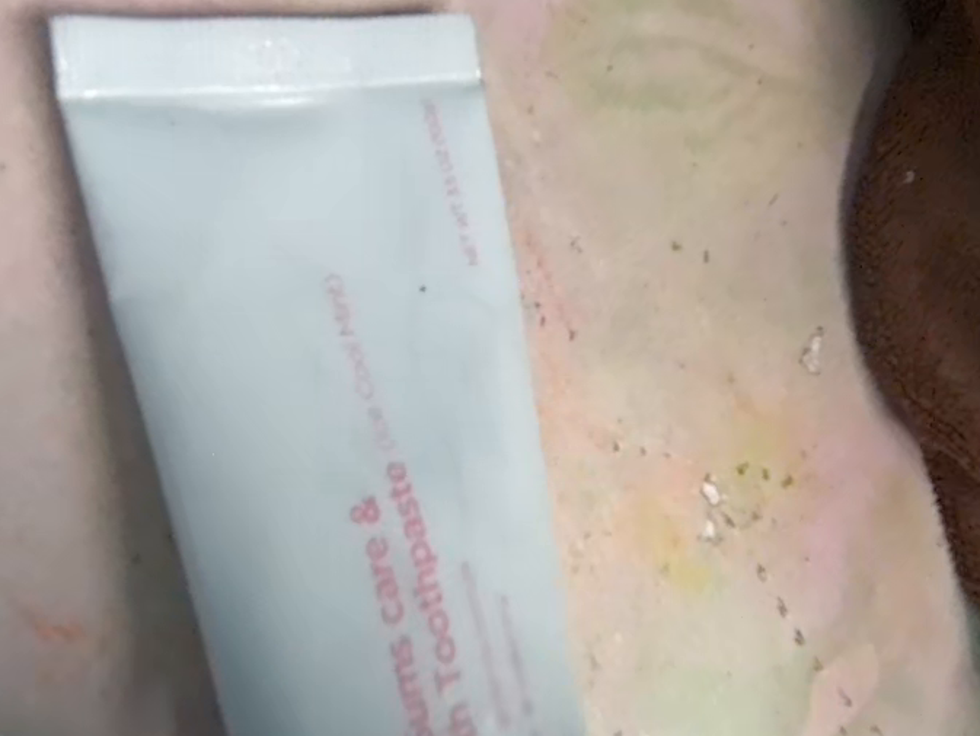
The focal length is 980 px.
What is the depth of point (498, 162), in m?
0.12
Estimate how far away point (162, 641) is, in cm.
10.0
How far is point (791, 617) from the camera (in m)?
0.14
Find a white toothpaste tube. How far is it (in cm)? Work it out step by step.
Location: (284, 153)
Edge pixels: (193, 598), (549, 535)
Size in the image = sqrt((549 - 193)^2 + (598 - 535)^2) = 362 px
Physical size ≈ 4.3 cm
Distance from the camera = focal length * physical size / size in the image = 980 * 4.3 / 362 = 11.6 cm
